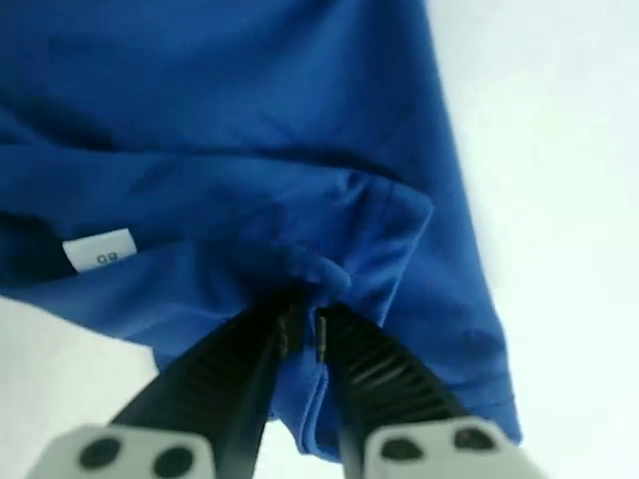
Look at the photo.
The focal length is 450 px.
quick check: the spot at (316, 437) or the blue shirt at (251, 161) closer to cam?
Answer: blue shirt at (251, 161)
